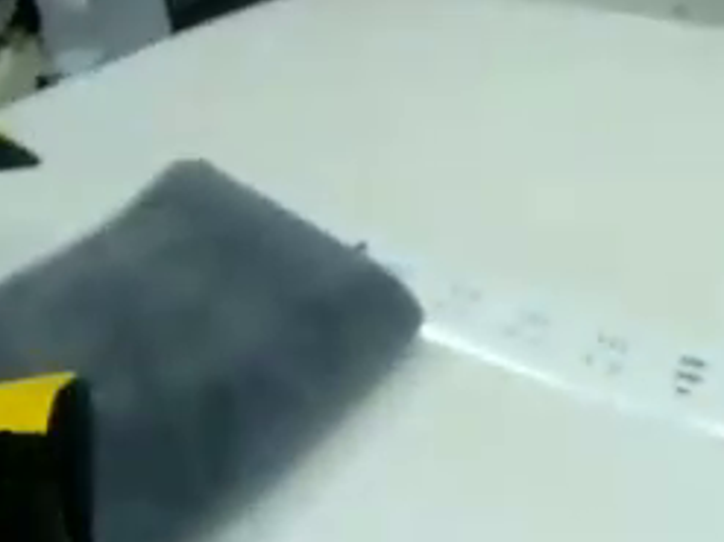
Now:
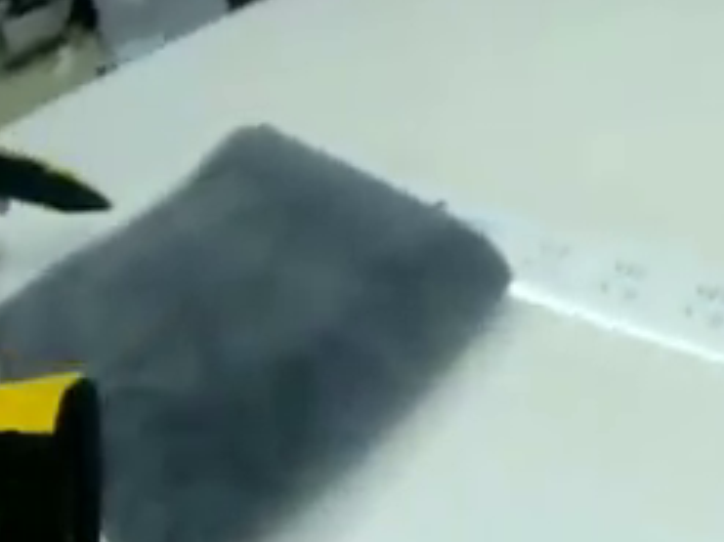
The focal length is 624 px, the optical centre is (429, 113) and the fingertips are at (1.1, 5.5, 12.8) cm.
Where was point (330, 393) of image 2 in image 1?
[250, 421]
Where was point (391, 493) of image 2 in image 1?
[306, 518]
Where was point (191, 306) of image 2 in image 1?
[127, 332]
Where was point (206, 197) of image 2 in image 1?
[141, 228]
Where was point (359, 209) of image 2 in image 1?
[285, 247]
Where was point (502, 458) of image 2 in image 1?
[407, 489]
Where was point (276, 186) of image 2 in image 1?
[208, 220]
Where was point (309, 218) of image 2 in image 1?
[238, 253]
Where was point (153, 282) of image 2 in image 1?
[96, 304]
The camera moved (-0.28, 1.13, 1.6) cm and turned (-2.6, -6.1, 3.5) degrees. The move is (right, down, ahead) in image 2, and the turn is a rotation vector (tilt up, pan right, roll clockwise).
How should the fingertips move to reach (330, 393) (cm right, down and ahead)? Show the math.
Same point in image 1: (250, 421)
Lens distortion: too large to triangulate
Depth by eye ≈ 20.8 cm
Right of the camera ≈ -3.6 cm
Down from the camera ≈ 10.2 cm
From the fingertips = (right, down, depth) - fingertips = (-3.6, 10.2, 20.8) - (1.1, 5.5, 12.8) = (-4.7, 4.7, 8.0) cm
Is that point where the fingertips would close? no
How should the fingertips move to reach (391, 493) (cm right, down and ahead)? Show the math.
Same point in image 1: (306, 518)
Lens distortion: too large to triangulate
Depth by eye ≈ 19.3 cm
Right of the camera ≈ -1.4 cm
Down from the camera ≈ 13.6 cm
From the fingertips = (right, down, depth) - fingertips = (-1.4, 13.6, 19.3) - (1.1, 5.5, 12.8) = (-2.5, 8.1, 6.5) cm
Is that point where the fingertips would close? no
